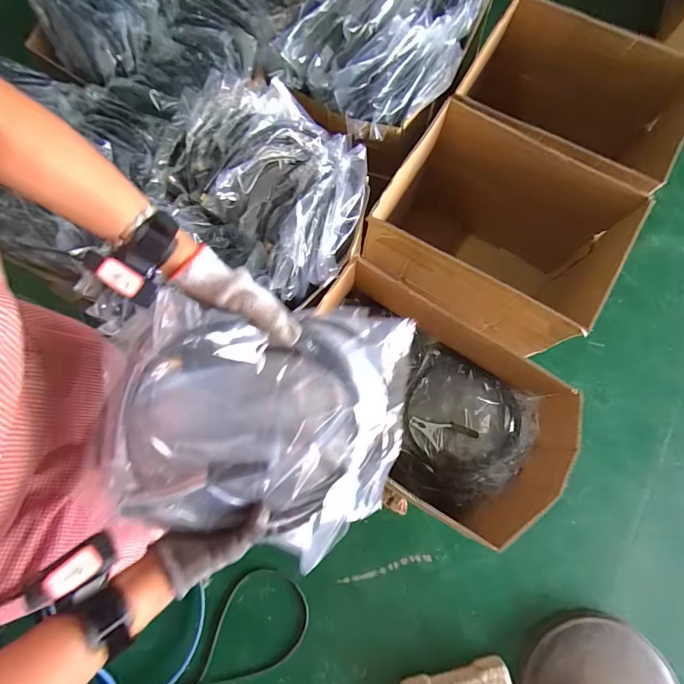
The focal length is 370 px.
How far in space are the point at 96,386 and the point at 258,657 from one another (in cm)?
94.9

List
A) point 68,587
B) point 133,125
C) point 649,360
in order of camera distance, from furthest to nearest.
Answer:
1. point 649,360
2. point 133,125
3. point 68,587

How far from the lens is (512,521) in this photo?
629mm

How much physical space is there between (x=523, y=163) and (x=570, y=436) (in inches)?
23.82

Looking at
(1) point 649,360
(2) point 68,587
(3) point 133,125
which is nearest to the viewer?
(2) point 68,587

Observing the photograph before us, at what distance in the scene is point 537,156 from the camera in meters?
0.807

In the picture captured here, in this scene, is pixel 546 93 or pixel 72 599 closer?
pixel 72 599

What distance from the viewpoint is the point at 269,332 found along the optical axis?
0.396m

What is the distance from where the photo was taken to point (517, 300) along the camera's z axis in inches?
28.52

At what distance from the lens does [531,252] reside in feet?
3.533

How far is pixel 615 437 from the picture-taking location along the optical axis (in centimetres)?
109.4

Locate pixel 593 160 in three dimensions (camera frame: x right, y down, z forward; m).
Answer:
(0.518, -0.374, 0.763)

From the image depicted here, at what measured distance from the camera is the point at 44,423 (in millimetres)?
471

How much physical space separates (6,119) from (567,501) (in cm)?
139.6

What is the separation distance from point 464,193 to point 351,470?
876mm

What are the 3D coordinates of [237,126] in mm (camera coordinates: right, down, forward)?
(-196, -404, 693)

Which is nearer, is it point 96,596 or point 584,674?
point 96,596

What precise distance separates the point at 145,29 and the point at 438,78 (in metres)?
0.618

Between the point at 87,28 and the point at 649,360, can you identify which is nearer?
the point at 87,28

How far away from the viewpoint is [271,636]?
1.014m

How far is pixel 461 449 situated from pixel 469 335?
257 mm

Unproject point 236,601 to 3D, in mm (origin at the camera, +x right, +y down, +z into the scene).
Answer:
(-293, 720, 1026)

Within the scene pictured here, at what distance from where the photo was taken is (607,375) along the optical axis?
1165 millimetres
